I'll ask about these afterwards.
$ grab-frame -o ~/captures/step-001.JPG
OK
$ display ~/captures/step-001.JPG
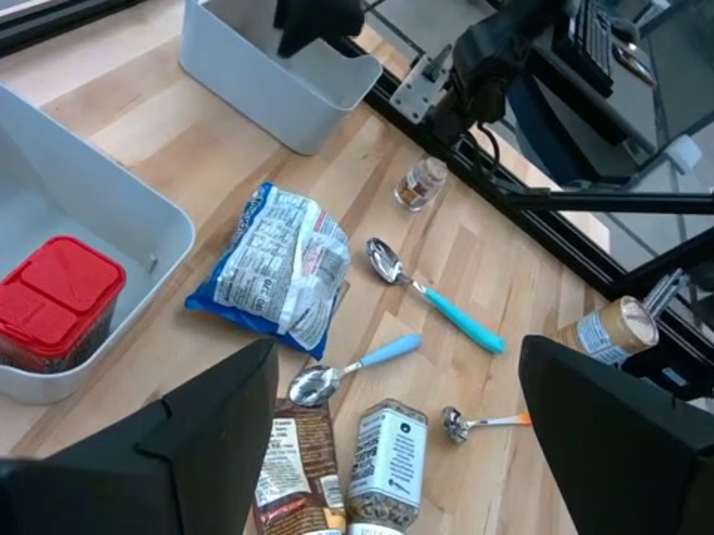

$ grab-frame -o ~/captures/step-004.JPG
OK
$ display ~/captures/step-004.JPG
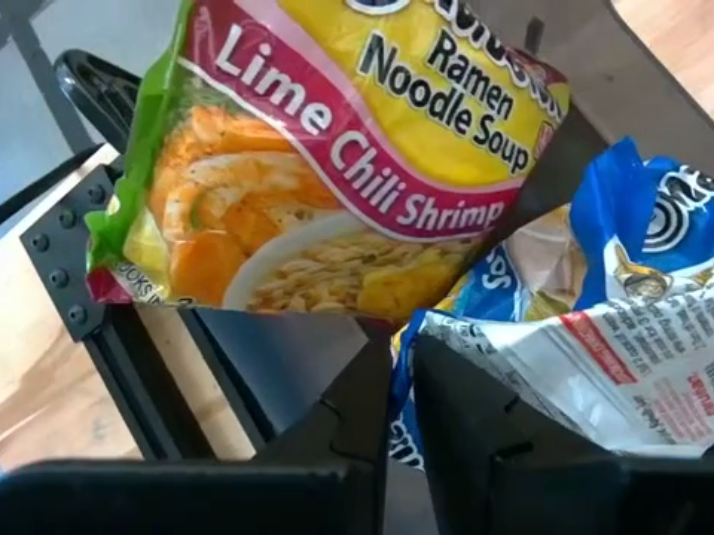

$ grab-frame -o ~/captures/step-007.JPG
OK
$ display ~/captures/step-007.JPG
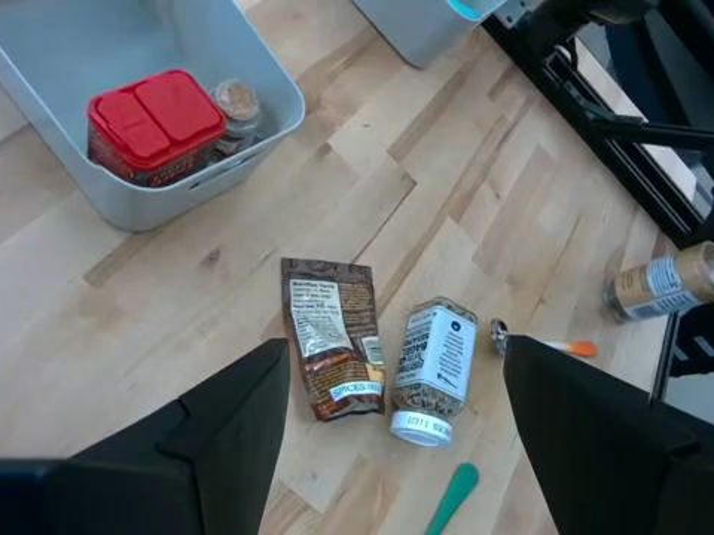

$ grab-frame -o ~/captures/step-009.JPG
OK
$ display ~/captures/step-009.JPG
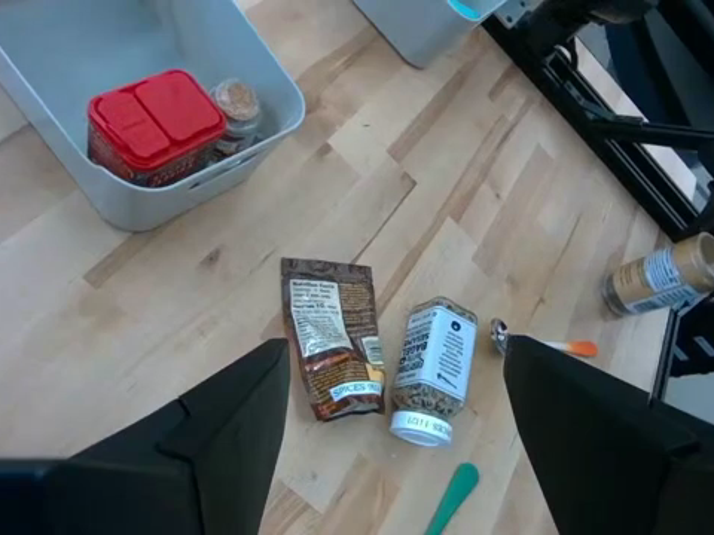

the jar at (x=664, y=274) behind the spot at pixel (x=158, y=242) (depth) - 16.6 cm
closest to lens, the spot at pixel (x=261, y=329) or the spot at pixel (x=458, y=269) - the spot at pixel (x=261, y=329)
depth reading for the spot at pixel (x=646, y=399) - 7.4 cm
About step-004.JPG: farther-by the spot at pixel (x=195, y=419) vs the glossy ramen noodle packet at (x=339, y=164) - 12.3 cm
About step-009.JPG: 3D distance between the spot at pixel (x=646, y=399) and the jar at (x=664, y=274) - 49.8 cm
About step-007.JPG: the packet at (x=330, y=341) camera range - 35.0 cm
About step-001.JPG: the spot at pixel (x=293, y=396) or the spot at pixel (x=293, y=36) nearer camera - the spot at pixel (x=293, y=396)
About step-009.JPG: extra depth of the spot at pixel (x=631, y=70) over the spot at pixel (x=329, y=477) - 126.3 cm
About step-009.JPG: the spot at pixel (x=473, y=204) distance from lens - 49.4 cm
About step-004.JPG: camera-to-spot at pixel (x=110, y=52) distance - 126.1 cm
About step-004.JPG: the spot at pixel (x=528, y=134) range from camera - 12.0 cm
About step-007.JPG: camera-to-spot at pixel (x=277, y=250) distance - 36.9 cm
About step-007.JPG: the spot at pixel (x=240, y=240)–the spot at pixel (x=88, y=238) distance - 9.9 cm
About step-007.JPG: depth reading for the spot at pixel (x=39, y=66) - 32.5 cm
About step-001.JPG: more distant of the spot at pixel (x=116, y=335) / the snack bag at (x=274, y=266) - the snack bag at (x=274, y=266)
